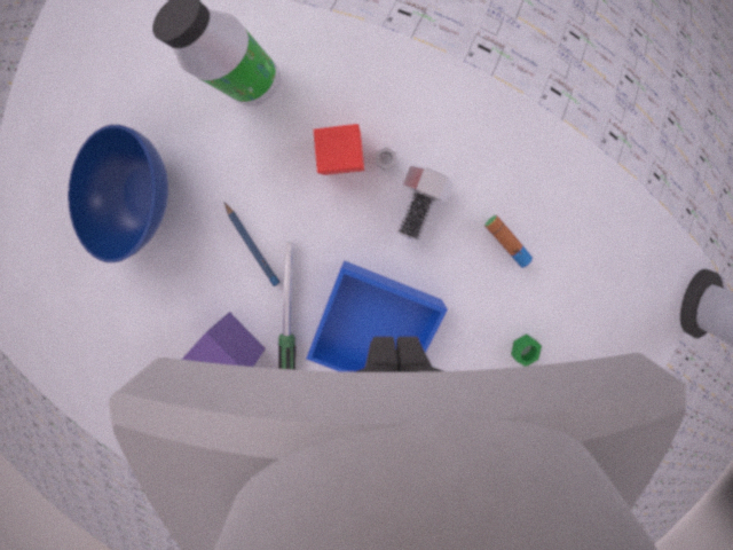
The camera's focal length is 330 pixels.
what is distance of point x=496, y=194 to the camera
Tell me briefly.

Maybe 250 mm.

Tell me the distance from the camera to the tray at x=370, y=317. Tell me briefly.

Depth: 277 mm.

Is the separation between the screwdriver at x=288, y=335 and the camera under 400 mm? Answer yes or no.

yes

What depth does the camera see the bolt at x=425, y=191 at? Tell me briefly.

About 222 mm from the camera.

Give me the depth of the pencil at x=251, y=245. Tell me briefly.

Approximately 260 mm.

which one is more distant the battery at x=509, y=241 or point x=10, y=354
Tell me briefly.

It would be point x=10, y=354.

